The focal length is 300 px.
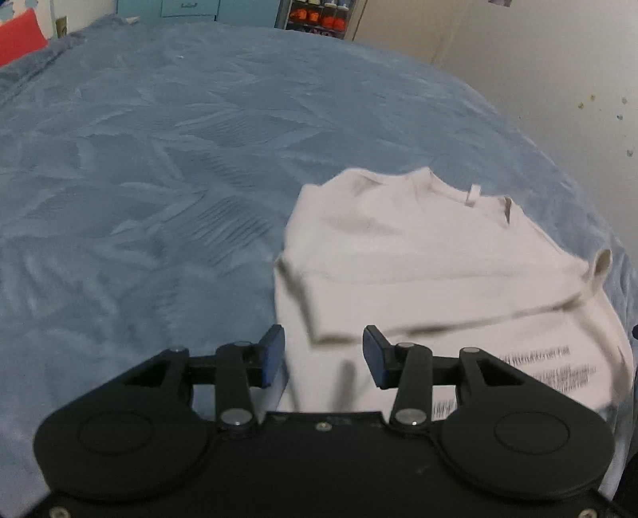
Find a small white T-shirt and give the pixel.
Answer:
(418, 259)

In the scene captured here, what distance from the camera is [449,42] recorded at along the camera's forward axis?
1.72m

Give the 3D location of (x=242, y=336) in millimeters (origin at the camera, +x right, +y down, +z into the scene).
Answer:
(-58, 52, 214)

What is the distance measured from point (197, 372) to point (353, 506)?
71 millimetres

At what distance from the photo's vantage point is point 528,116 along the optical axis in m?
1.36

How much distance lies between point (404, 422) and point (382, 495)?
2.0 cm

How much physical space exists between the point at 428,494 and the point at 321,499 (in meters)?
0.02

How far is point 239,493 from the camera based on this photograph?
0.136ft

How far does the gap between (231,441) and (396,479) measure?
1.40 inches

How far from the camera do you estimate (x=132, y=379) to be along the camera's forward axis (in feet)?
0.25

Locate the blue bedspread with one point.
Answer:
(159, 159)

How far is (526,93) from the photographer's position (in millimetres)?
1351

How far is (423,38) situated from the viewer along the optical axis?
1.72 m

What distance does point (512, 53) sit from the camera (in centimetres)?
140.2

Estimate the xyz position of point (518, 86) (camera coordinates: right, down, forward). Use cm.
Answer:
(136.3, -124.0, 140.5)

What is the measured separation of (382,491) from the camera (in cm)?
4.3
